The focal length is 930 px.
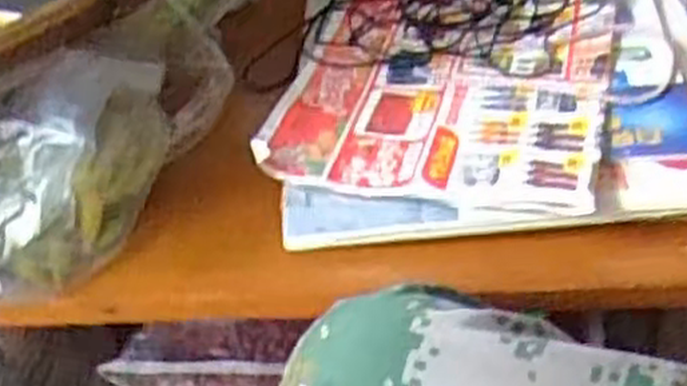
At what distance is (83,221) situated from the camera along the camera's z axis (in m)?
0.56

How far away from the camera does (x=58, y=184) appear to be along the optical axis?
1.675 ft

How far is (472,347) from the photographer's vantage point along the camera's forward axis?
0.43m

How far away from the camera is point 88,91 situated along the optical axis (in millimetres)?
589

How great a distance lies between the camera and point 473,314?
0.45m

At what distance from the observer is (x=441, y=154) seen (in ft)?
1.83

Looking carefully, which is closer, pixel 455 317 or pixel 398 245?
pixel 455 317

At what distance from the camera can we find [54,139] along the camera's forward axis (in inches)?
20.47

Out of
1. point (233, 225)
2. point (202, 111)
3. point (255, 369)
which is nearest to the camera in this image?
point (233, 225)

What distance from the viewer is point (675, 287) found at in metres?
0.49

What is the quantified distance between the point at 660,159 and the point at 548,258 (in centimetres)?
9.2

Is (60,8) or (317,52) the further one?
(317,52)

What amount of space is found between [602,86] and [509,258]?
0.14 metres

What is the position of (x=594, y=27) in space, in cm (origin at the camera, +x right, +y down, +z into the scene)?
(17.6, -11.7, 64.0)

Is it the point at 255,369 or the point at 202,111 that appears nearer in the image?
the point at 202,111

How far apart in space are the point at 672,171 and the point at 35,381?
0.53 metres

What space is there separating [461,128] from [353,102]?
83 millimetres

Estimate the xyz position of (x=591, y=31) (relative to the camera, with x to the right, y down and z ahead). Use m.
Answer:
(0.174, -0.113, 0.638)

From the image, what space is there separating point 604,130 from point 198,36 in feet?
0.95

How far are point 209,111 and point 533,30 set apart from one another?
0.24 meters

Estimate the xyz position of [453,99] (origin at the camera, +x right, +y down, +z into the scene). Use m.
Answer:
(0.072, -0.061, 0.601)

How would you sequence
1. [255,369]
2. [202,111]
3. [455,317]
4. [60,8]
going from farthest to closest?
1. [255,369]
2. [202,111]
3. [60,8]
4. [455,317]

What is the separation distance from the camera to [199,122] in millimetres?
635
